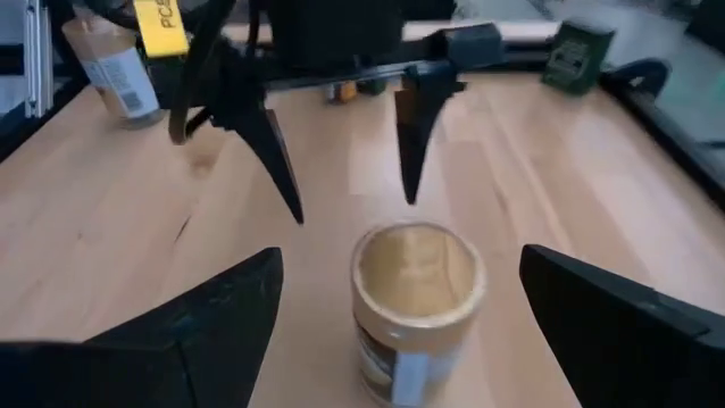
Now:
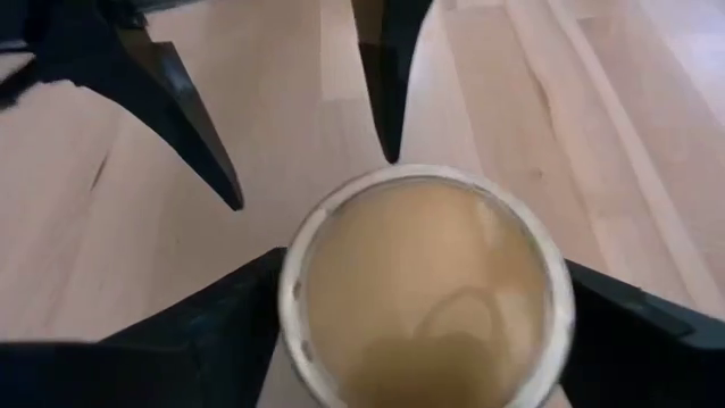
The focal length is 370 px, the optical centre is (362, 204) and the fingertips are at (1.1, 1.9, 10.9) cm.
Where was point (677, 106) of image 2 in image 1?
[594, 219]
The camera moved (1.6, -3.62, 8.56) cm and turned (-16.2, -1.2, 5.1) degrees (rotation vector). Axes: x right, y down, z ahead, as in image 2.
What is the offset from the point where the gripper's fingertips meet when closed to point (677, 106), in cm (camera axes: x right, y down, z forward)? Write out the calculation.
Same point in image 1: (594, 219)
Lens distortion: small
With the camera's turn undone = (594, 219) rotated by (16.2, 1.2, -5.1) degrees = (610, 90)
Disparity in x = 610 - 677 = -67 px
Pixels from centre = 610 - 362 = 248 px
Depth = (focal length × move right - pixels from centre × move ahead) / disparity = (370 × 1.6 - 248 × 8.56) / (-67) = (592 - 2122.88) / (-67) = -1530.88 / (-67) = 22.8 cm
Right of the camera ≈ 19.7 cm
Down from the camera ≈ -6.1 cm
Offset = (right, down, depth) - fingertips = (19.7, -6.1, 22.8) - (1.1, 1.9, 10.9) = (18.6, -8.0, 11.9) cm
Would the fingertips close on that exact spot? no
